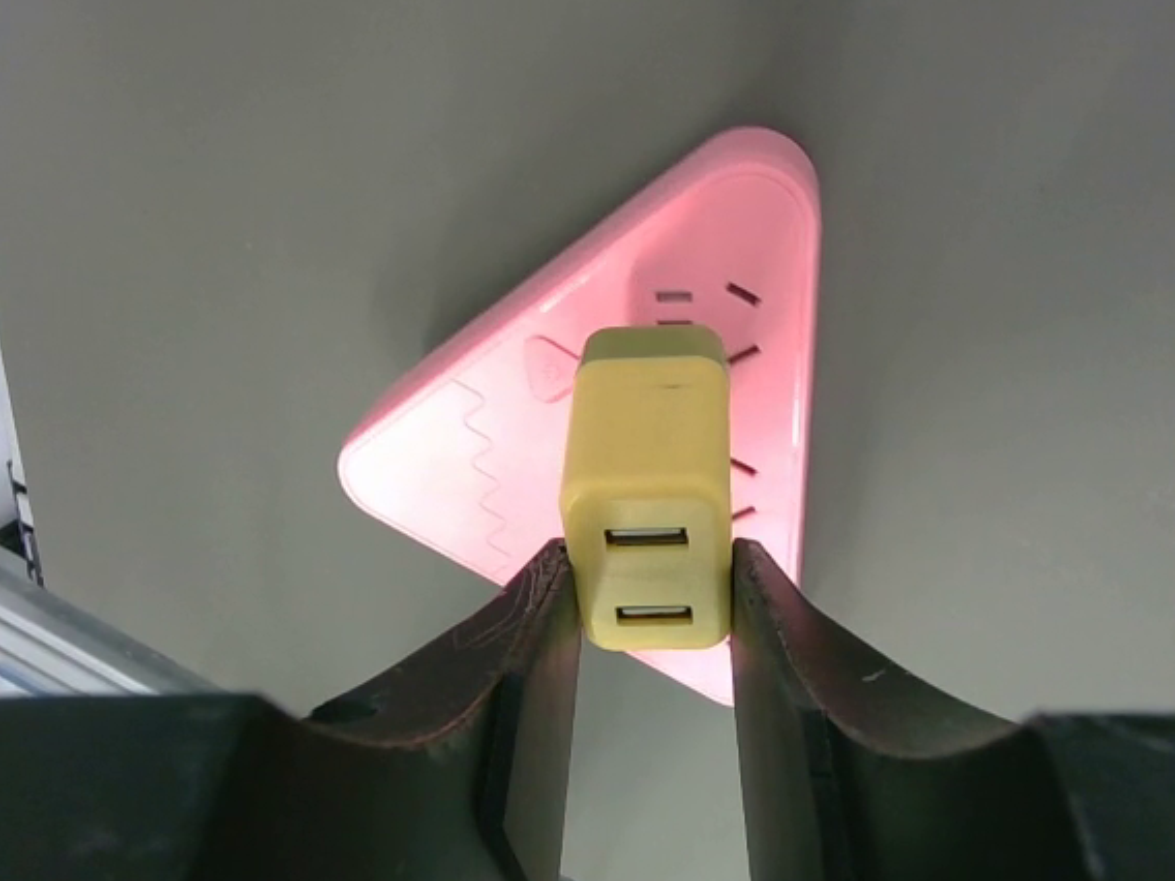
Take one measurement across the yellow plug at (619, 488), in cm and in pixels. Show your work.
True span ≈ 2.6 cm
Edges: (561, 488), (729, 488)
Apparent span = 729 - 561 = 168 px
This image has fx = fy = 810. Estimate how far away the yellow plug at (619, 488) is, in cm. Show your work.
Depth = focal length * true span / apparent span = 810 * 2.6 / 168 = 12.5 cm
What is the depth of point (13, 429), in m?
0.35
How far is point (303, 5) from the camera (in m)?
0.20
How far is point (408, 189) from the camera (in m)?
0.21
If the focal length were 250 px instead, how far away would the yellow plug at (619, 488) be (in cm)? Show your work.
Depth = focal length * true span / apparent span = 250 * 2.6 / 168 = 3.9 cm
